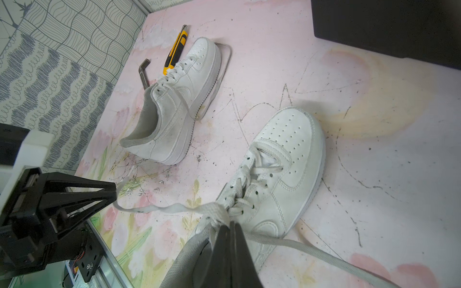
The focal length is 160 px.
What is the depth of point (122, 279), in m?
0.339
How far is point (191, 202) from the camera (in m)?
0.311
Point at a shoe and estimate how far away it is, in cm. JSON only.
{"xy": [160, 137], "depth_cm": 29.2}
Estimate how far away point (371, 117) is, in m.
0.212
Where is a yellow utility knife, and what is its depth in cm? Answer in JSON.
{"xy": [175, 53], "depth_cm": 46.0}
